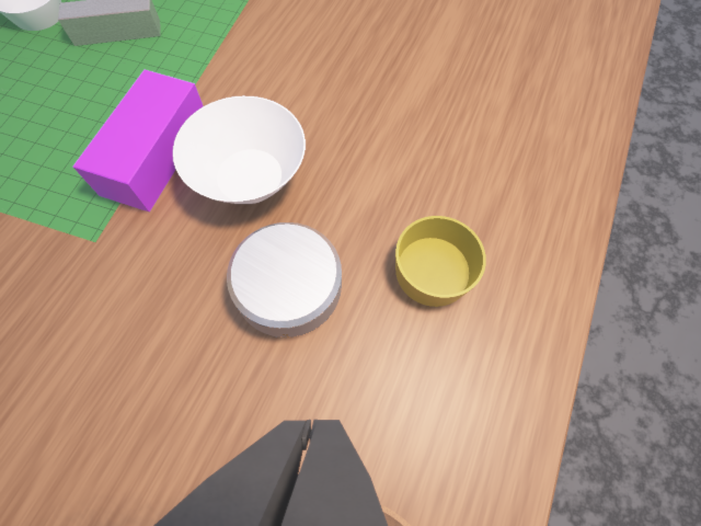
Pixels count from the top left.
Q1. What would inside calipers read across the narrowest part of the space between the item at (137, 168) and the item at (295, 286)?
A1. 99 mm

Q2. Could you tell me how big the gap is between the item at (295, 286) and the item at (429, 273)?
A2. 42 mm

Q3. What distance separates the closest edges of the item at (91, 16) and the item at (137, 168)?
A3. 96 mm

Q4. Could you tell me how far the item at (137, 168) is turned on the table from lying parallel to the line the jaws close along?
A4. 71 deg

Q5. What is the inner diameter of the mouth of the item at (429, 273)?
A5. 64 mm

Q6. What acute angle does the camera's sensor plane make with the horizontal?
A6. 24 deg

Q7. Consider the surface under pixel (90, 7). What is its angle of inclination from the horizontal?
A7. 0 deg

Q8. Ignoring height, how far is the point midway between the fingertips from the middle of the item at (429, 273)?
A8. 156 mm

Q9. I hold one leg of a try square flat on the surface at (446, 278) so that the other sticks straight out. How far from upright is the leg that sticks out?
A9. 0 deg

